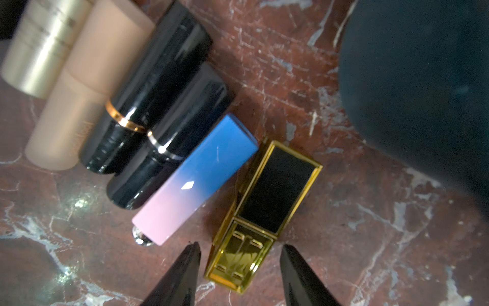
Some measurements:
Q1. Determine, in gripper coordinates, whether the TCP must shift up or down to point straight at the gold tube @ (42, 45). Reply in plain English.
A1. To aim directly at the gold tube @ (42, 45), the end effector must shift, in its own frame, up.

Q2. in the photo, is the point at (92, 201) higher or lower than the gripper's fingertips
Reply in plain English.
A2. In the photo, the point at (92, 201) appears higher than the gripper's fingertips.

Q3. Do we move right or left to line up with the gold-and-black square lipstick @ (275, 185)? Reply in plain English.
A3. Aligning the TCP with the gold-and-black square lipstick @ (275, 185) requires a shift to the right.

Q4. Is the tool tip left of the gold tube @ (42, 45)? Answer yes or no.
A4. no

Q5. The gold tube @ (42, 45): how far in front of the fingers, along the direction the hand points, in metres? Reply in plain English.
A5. The approach-axis offset between the TCP and the gold tube @ (42, 45) is 0.016 m.

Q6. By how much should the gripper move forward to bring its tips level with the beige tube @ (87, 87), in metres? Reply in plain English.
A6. Ignoring sideways offset, the beige tube @ (87, 87) is ahead of the fingertips along the gripper's axis by 0.013 m.

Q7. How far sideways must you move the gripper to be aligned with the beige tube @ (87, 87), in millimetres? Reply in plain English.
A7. The left/right displacement of the beige tube @ (87, 87) relative to the tool tip is 64 mm left.

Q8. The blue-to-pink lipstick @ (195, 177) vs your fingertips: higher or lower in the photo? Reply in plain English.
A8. In the photo, the blue-to-pink lipstick @ (195, 177) appears higher than the fingertips.

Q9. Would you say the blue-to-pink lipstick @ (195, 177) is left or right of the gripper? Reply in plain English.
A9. The lateral correction needed for the blue-to-pink lipstick @ (195, 177) is to the left.

